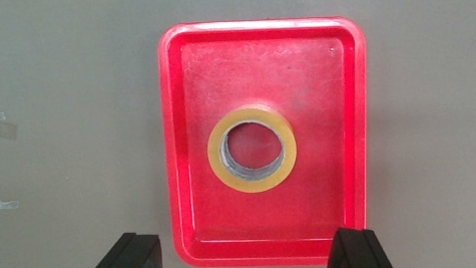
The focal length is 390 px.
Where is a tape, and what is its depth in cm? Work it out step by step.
Position in the image: (243, 179)
Opposite edges: (207, 149), (296, 149)
Span in the image = 296 - 207 = 89 px
Real span ≈ 11.3 cm
Depth = focal length × real span / span in the image = 390 × 11.3 / 89 = 49.5 cm
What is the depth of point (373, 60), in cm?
52.0
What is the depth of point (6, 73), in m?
0.54
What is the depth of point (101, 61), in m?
0.53
